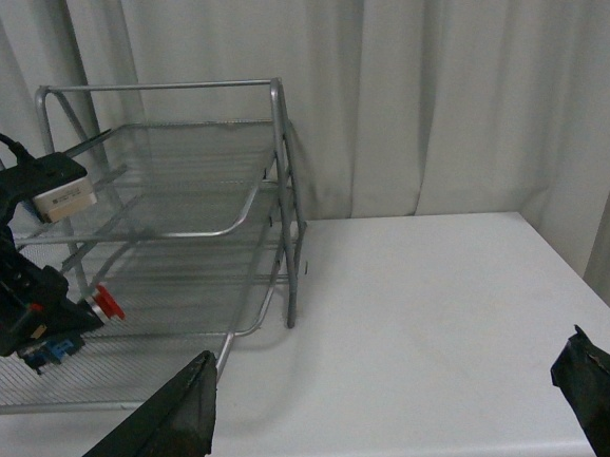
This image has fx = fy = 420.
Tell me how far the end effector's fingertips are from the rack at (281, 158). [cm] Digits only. 41.3
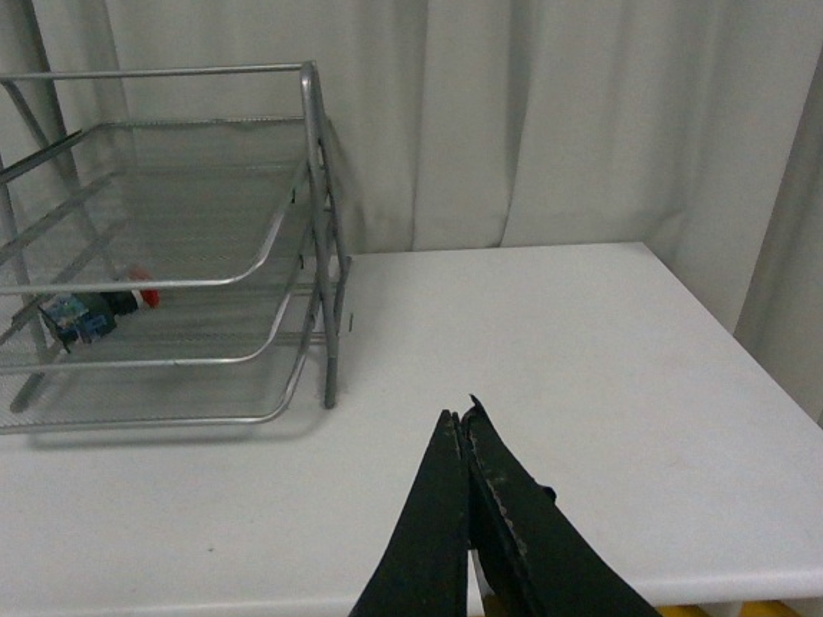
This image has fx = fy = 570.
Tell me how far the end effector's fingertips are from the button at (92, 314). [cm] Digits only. 40.8
